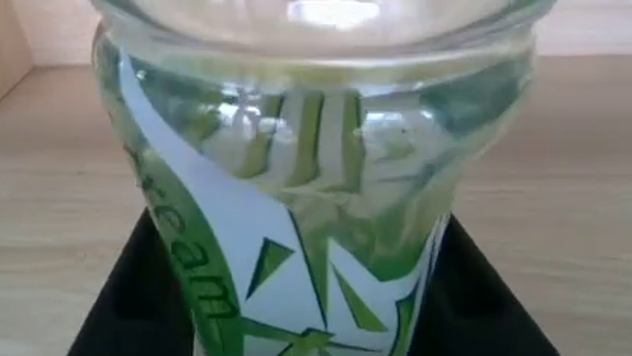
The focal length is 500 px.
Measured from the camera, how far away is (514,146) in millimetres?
317

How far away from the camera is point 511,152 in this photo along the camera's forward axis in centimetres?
31.1

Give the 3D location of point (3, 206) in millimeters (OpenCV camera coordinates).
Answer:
(-183, 17, 271)

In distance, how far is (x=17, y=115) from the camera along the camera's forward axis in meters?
0.35

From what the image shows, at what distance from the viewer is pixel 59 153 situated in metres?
0.31

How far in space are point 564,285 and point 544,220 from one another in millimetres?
41

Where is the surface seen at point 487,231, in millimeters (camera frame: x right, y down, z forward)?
(84, 27, 260)

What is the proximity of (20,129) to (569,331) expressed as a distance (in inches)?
13.86

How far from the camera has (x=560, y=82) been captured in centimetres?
37.6

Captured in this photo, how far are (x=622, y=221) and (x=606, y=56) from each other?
0.19 metres

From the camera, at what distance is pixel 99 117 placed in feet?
1.14

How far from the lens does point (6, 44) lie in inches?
15.09

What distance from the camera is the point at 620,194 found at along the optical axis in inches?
11.20

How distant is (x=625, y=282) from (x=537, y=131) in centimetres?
11.8

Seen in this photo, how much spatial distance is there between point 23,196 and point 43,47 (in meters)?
0.19

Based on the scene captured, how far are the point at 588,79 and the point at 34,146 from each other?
0.39m

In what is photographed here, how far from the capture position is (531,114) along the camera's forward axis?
0.34 metres

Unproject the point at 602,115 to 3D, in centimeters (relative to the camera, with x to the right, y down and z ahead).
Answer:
(18.1, -3.9, 34.4)
